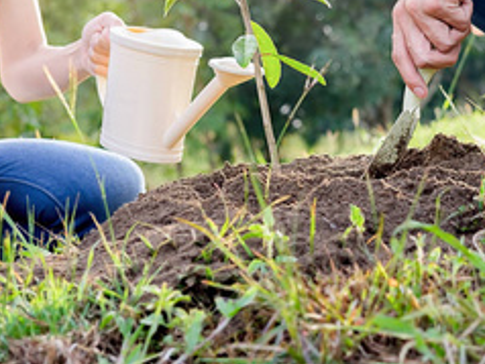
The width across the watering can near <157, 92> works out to twenty-one centimetres.
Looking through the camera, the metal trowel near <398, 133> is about one hundred seventy-six centimetres away.
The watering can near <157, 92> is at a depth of one hundred ninety-five centimetres.
